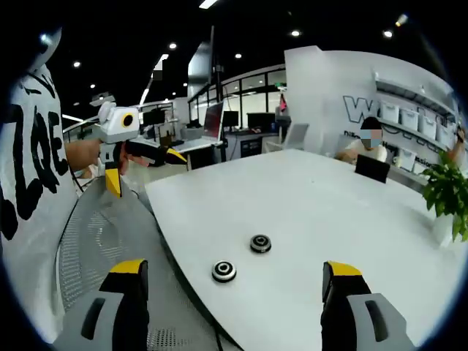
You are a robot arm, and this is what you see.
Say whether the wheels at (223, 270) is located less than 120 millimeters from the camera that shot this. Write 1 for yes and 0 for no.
0
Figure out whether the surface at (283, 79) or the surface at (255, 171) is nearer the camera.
The surface at (255, 171)
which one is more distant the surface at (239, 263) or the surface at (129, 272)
The surface at (239, 263)
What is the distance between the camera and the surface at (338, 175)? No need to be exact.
Approximately 608 millimeters
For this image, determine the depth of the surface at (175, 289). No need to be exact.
Approximately 206 millimeters
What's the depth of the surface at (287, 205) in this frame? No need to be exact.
Approximately 429 millimeters
